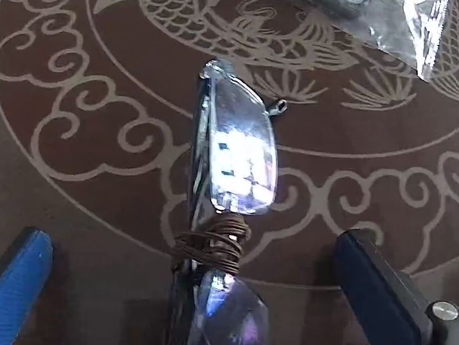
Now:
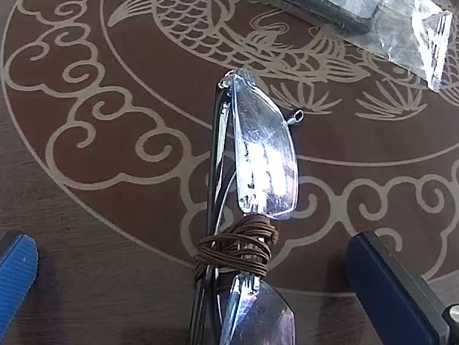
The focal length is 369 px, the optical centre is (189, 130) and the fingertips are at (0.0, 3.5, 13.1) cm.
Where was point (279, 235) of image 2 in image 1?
[253, 232]
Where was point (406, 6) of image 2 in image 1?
out of view
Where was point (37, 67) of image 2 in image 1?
[23, 57]
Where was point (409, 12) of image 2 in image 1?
out of view
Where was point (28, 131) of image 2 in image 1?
[14, 122]
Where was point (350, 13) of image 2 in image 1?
out of view
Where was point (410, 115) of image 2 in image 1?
[398, 105]
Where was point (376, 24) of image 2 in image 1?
[367, 9]
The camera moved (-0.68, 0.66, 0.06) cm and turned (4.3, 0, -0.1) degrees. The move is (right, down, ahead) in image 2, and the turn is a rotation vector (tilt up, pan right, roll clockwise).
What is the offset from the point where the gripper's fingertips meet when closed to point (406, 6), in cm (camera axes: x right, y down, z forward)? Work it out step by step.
Same point in image 1: out of view, so can't triangulate
Depth by eye ≈ 17.9 cm
Right of the camera ≈ 12.7 cm
Down from the camera ≈ -7.2 cm
Offset = (right, down, depth) - fingertips = (12.7, -7.2, 17.9) - (0.0, 3.5, 13.1) = (12.7, -10.7, 4.8) cm
If I closed now, would that point be between the fingertips? no
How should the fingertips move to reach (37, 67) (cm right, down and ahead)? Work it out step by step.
Same point in image 1: (23, 57)
Lens distortion: too large to triangulate
Depth by eye ≈ 16.1 cm
Right of the camera ≈ -7.1 cm
Down from the camera ≈ -2.9 cm
Offset = (right, down, depth) - fingertips = (-7.1, -2.9, 16.1) - (0.0, 3.5, 13.1) = (-7.1, -6.4, 3.0) cm
If I closed now, would that point be between the fingertips? no
